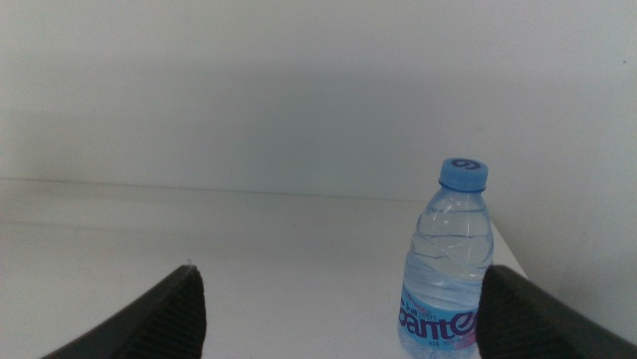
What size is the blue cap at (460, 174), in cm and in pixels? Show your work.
Physical span ≈ 2.9 cm
Opposite edges: (441, 171), (485, 178)
Span in pixels = √((485 − 441)² + (178 − 171)²) = 45 px
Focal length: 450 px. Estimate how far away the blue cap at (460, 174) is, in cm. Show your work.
Depth = focal length × physical span / span in pixels = 450 × 2.9 / 45 = 29.0 cm
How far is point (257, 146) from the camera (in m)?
0.630
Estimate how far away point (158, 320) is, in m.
0.090
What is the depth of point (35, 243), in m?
0.499
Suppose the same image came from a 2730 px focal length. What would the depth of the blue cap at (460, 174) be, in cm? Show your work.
Depth = focal length × physical span / span in pixels = 2730 × 2.9 / 45 = 175.9 cm
